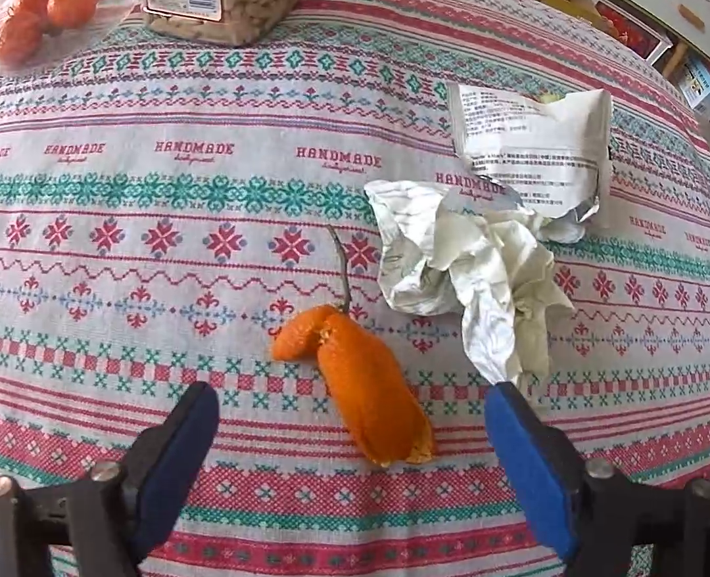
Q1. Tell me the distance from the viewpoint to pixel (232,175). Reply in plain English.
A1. It's 17 cm away.

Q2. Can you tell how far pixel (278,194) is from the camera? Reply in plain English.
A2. 17 cm, roughly.

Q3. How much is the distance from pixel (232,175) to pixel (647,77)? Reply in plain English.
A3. ~41 cm

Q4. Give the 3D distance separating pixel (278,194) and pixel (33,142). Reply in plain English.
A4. Approximately 15 cm.

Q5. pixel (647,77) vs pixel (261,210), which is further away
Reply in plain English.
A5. Pixel (647,77).

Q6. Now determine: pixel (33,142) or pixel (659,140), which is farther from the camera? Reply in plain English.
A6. Pixel (659,140) is farther.

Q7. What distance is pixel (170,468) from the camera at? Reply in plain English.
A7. The depth is 8 cm.

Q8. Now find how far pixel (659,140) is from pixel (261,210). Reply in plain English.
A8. ~33 cm

